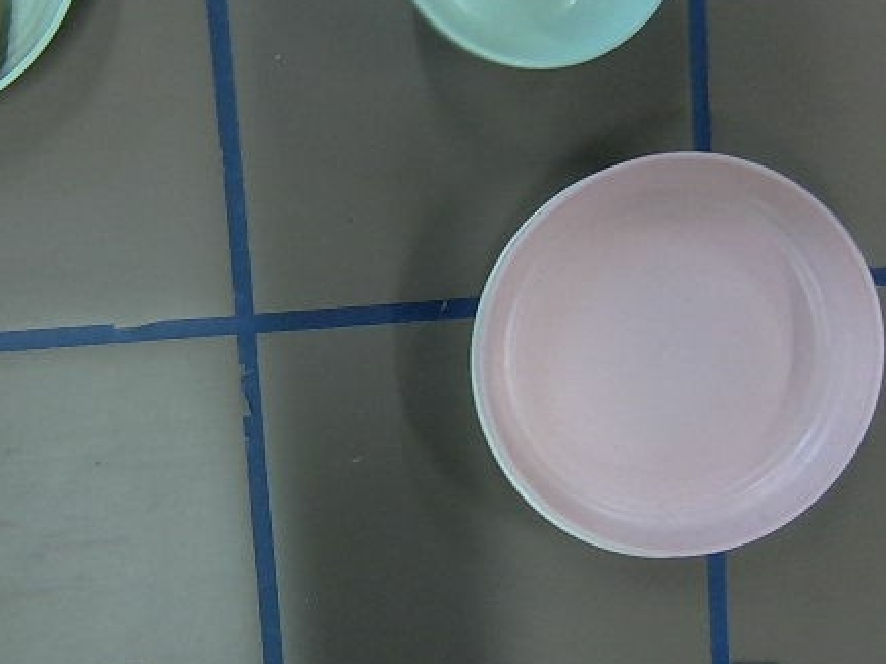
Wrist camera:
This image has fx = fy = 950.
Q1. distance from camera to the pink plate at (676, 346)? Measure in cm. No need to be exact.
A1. 49 centimetres

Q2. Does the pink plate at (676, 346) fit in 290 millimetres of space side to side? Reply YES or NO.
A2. YES

